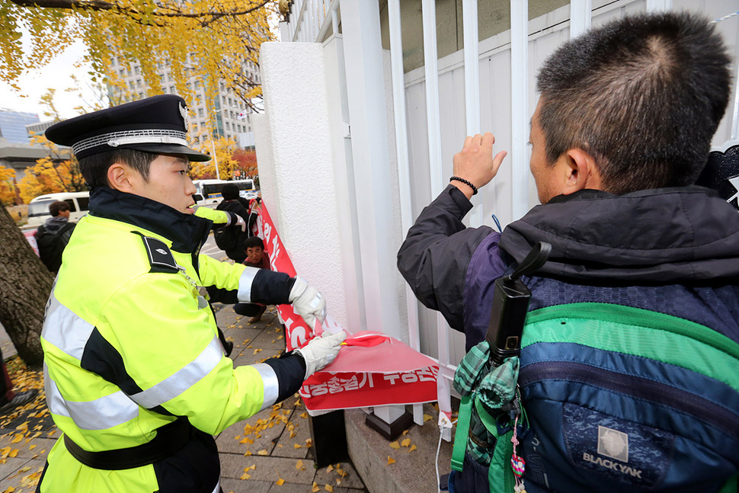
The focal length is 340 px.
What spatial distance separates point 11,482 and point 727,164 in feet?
17.0

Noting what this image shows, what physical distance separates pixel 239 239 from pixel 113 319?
4.64m

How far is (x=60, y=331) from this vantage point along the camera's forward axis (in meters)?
1.15

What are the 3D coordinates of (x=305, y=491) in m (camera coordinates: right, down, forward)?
(-0.48, 1.82, 2.53)

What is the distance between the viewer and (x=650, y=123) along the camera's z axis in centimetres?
69

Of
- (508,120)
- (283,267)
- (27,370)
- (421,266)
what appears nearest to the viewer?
(421,266)

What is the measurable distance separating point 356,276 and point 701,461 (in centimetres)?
195

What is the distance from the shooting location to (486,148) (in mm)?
1322

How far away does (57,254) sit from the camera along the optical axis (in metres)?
6.62

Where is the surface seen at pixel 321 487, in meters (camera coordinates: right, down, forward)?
(-0.36, 1.80, 2.54)

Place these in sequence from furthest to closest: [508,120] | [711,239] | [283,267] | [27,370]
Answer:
1. [27,370]
2. [283,267]
3. [508,120]
4. [711,239]

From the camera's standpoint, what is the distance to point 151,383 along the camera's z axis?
41.9 inches

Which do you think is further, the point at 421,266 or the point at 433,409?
the point at 433,409

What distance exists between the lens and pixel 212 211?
441 centimetres

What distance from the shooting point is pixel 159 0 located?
6152mm

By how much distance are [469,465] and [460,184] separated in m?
0.92

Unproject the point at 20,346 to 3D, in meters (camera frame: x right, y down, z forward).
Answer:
(-5.01, 1.43, 4.86)

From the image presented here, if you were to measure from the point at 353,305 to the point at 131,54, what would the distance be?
7.08 m

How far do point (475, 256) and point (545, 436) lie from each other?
444 mm

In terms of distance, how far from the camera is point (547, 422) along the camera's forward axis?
68 centimetres

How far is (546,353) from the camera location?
0.70 metres

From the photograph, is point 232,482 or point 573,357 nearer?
point 573,357
